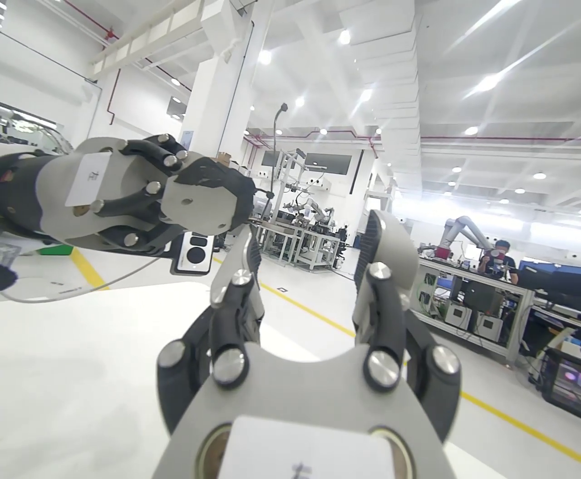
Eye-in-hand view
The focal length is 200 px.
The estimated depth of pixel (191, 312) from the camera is 51.4 cm.
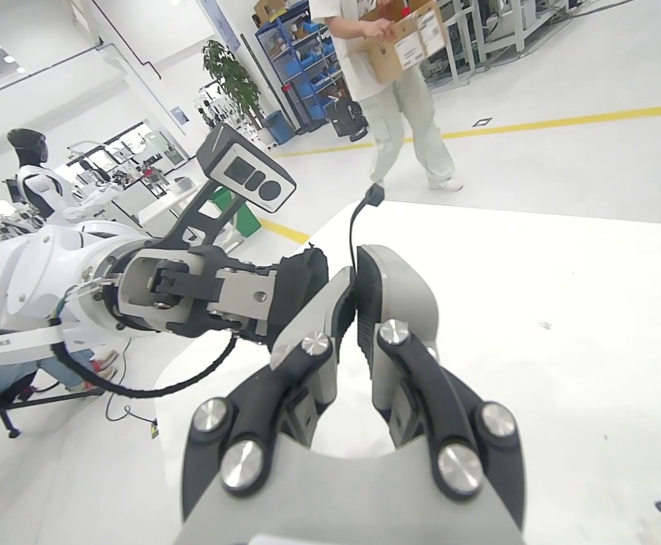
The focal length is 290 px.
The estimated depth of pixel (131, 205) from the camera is 306.9 cm.
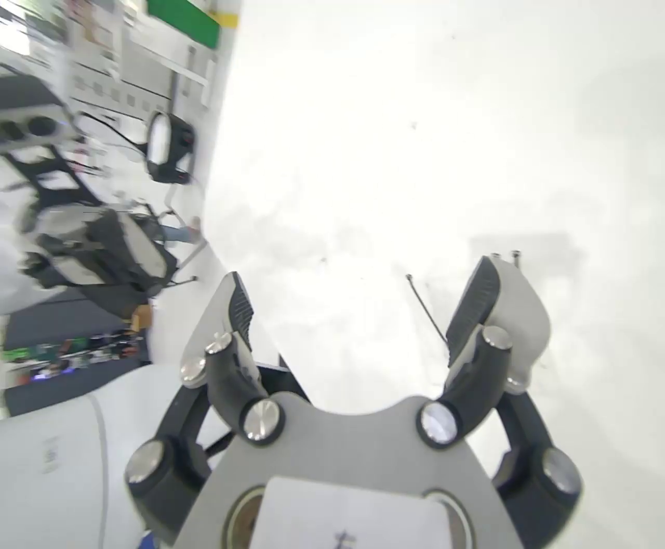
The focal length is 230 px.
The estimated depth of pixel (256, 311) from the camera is 46.2 cm.
